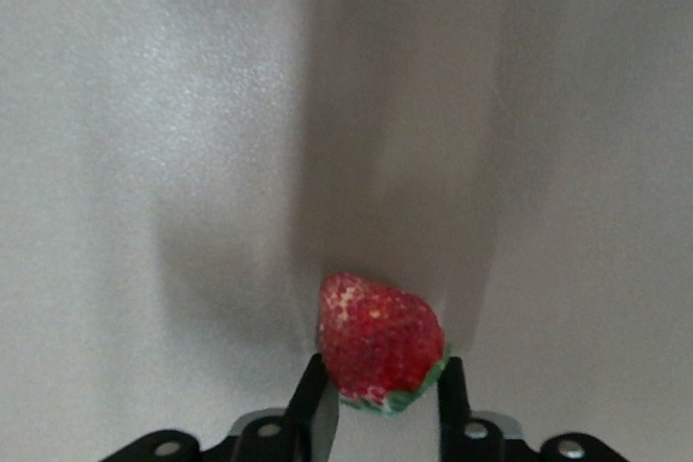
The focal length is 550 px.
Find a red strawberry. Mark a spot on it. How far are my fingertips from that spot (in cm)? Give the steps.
Where the fingertips would meet: pixel (385, 386), depth ≈ 16.4 cm
Red strawberry: pixel (376, 336), depth ≈ 13.1 cm
Ahead = object depth − fingertip depth = 13.1 − 16.4 = -3.3 cm
Right of the fingertips ≈ 0.0 cm
Down from the fingertips ≈ -2.5 cm
Total distance = √(ahead² + right² + down²) = √((-3.3)² + 0.0² + (-2.5)²) = 4.1 cm
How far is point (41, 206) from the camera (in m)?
0.130
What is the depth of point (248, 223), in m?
0.139
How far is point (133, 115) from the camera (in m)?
0.127
